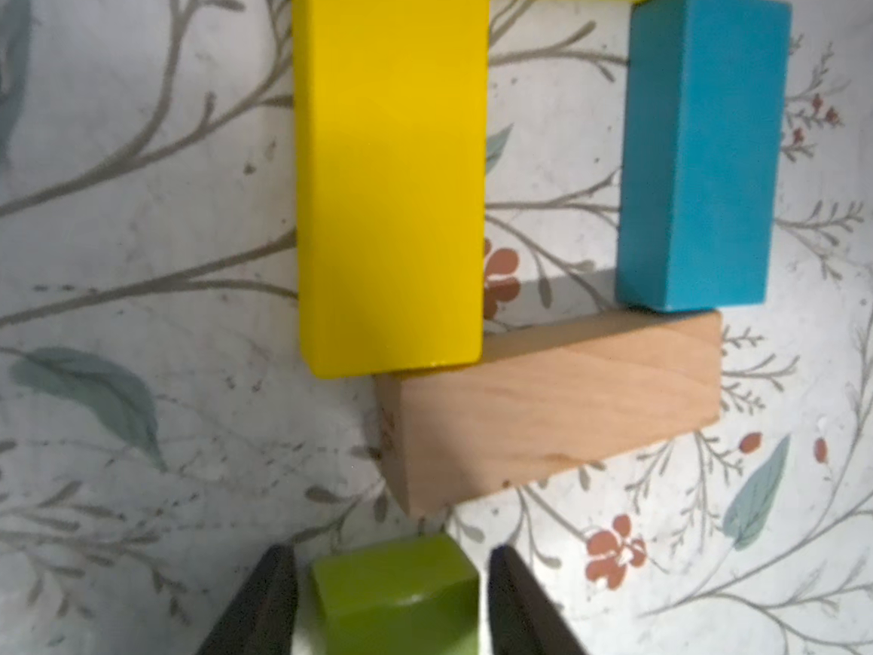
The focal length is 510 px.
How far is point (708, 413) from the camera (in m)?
0.111
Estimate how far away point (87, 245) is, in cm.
8.0
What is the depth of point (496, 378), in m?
0.092
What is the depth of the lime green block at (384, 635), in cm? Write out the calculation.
Actual span ~ 3.0 cm
Edges: (315, 635), (477, 635)
Apparent span = 477 - 315 = 162 px
Depth = focal length * actual span / apparent span = 510 * 3.0 / 162 = 9.4 cm
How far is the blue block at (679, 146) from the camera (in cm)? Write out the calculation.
Actual span ~ 3.2 cm
Edges: (624, 143), (778, 152)
Apparent span = sqrt((778 - 624)**2 + (152 - 143)**2) = 154 px
Depth = focal length * actual span / apparent span = 510 * 3.2 / 154 = 10.6 cm
